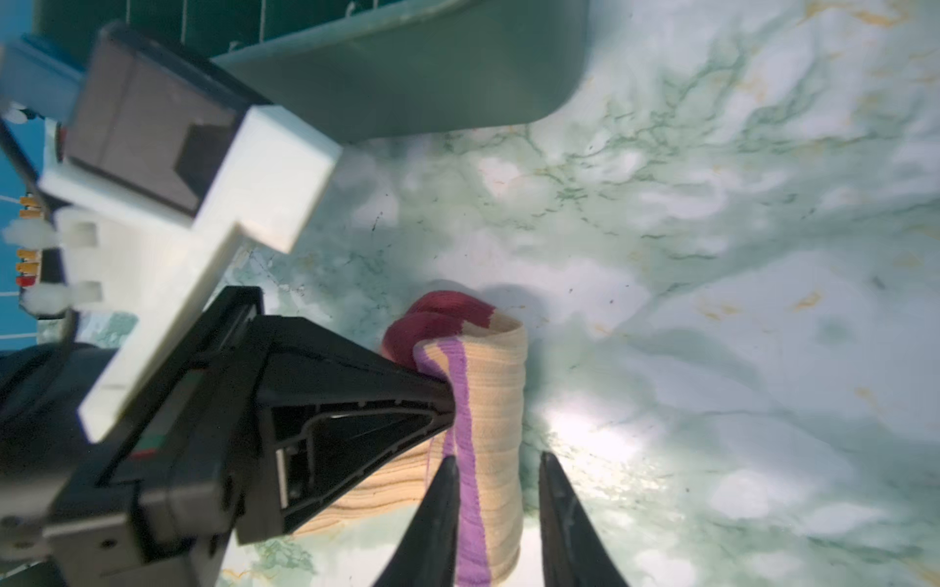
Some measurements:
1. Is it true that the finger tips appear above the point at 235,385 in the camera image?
no
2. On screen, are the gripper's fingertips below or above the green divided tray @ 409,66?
below
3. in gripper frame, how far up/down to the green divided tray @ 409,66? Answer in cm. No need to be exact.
up 10 cm
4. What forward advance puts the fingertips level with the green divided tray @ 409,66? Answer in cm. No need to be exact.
6 cm
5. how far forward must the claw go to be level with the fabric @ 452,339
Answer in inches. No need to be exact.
2 in
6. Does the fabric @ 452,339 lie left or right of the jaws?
left
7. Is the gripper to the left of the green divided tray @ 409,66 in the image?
no
